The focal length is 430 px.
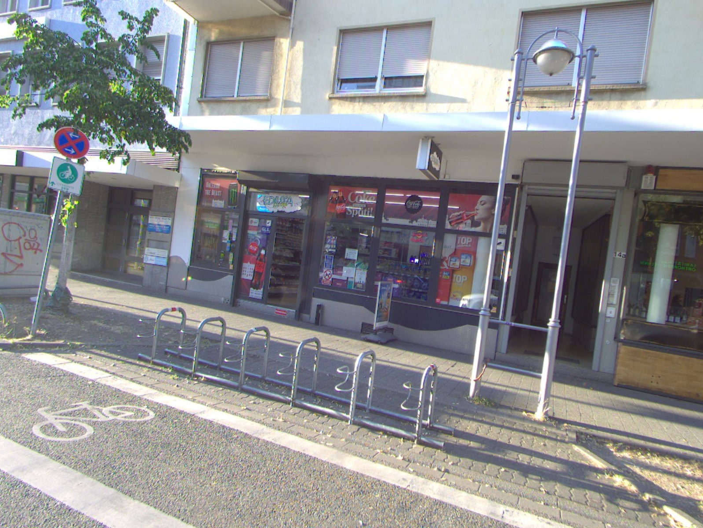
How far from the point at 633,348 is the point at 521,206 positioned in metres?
3.02

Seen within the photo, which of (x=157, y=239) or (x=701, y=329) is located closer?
(x=701, y=329)

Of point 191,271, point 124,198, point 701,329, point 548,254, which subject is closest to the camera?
point 701,329

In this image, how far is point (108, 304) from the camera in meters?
9.35

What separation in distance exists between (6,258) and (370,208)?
7.11 metres

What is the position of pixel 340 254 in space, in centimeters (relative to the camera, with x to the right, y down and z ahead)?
(-27, -22, 1138)

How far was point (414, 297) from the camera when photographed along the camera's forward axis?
33.0ft

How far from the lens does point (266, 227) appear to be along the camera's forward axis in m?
10.7

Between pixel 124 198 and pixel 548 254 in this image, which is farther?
pixel 124 198

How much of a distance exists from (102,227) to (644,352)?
15.0 m

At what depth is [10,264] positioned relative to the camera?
875 cm

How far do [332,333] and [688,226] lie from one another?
6.62m

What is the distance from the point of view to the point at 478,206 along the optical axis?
8362mm

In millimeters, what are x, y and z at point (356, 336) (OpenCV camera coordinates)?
(113, 1460, 9039)

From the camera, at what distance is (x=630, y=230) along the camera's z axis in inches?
284

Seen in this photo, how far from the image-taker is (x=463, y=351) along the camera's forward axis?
834 centimetres

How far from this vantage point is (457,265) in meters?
8.55

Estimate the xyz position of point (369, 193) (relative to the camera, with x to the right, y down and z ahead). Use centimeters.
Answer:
(40, -147, 942)

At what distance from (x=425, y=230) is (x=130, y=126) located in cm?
542

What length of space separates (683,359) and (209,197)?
10.7m

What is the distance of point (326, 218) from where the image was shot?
32.3 feet

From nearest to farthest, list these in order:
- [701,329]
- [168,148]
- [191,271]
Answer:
[168,148], [701,329], [191,271]

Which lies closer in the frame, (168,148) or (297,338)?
(168,148)
